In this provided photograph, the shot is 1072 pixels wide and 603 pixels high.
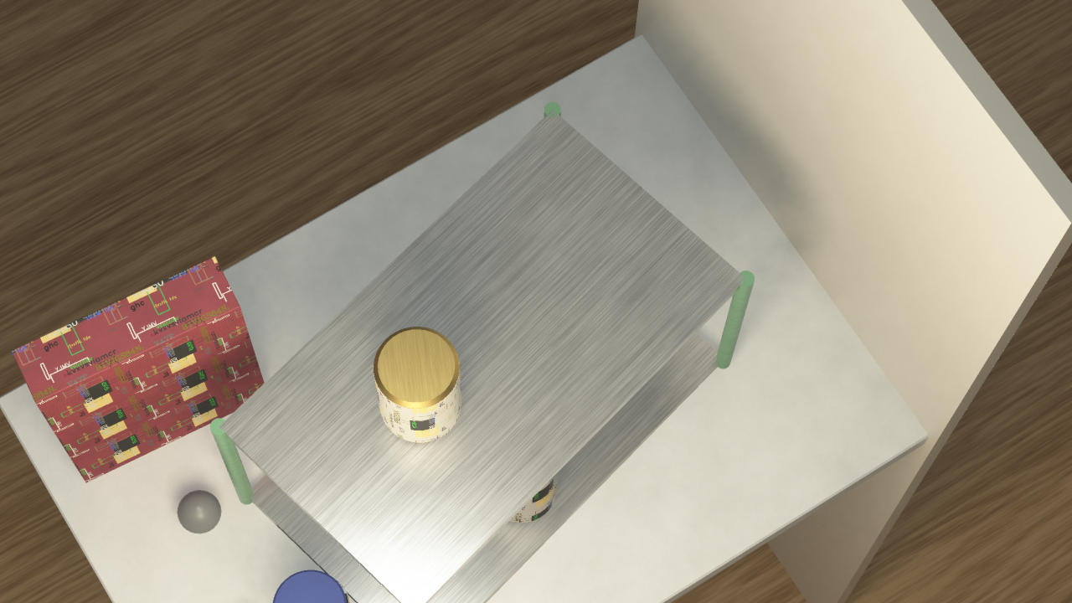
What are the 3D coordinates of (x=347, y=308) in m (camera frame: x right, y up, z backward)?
(-0.172, -0.007, -2.093)

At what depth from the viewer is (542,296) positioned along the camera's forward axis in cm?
209.9

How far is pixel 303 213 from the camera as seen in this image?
3309 millimetres

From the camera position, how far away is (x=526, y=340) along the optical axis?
208.4cm

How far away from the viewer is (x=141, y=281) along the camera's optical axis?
10.727 feet

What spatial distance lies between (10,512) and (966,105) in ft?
5.80

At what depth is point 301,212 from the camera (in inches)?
130.30

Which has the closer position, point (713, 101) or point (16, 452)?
point (713, 101)

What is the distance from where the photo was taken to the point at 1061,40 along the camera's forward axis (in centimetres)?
342.1

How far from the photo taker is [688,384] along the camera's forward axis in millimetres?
2310

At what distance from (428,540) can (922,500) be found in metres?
1.32

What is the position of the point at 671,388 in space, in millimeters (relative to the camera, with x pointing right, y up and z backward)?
(136, -87, -2308)

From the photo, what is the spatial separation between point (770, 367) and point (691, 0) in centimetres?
38.0

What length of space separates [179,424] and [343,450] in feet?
0.92

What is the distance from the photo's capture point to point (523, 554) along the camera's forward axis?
2248 millimetres

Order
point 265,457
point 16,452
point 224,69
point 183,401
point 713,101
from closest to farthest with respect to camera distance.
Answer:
point 265,457 → point 183,401 → point 713,101 → point 16,452 → point 224,69
